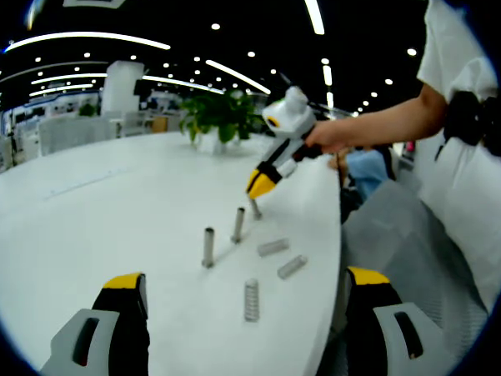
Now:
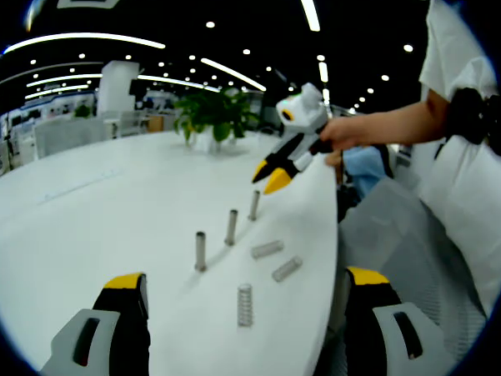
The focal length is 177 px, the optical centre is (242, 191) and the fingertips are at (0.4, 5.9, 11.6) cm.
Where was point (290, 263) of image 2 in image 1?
[295, 261]
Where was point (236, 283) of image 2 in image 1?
[242, 278]
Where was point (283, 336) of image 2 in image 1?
[288, 331]
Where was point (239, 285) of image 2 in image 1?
[246, 280]
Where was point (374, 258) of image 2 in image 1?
[377, 259]
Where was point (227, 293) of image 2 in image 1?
[233, 289]
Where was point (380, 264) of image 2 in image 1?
[382, 264]
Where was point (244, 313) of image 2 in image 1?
[251, 309]
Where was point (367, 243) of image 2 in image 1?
[369, 243]
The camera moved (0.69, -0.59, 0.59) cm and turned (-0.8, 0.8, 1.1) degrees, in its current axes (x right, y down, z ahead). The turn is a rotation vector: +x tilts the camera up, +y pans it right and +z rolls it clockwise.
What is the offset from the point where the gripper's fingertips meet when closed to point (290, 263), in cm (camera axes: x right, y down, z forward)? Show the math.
Match in image 1: (295, 261)
Lens distortion: small
Corrected for the turn = (295, 261) rotated by (0.8, -0.8, -1.1) degrees = (293, 257)
Disparity in y = 257 − 263 = -6 px, too small to triangulate
Estimated depth ≈ 23.2 cm
Right of the camera ≈ 6.8 cm
Down from the camera ≈ 10.3 cm
Offset = (right, down, depth) − fingertips = (6.8, 10.3, 23.2) − (0.4, 5.9, 11.6) = (6.4, 4.4, 11.6) cm
Between the fingers? no
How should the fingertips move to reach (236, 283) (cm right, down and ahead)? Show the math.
Match in image 1: (242, 278)
Lens distortion: small
Corrected for the turn = (242, 278) rotated by (0.8, -0.8, -1.1) degrees = (241, 275)
Disparity in y = 275 − 283 = -8 px, too small to triangulate
Estimated depth ≈ 20.0 cm
Right of the camera ≈ -0.8 cm
Down from the camera ≈ 11.4 cm
Offset = (right, down, depth) − fingertips = (-0.8, 11.4, 20.0) − (0.4, 5.9, 11.6) = (-1.2, 5.5, 8.4) cm
Between the fingers? no
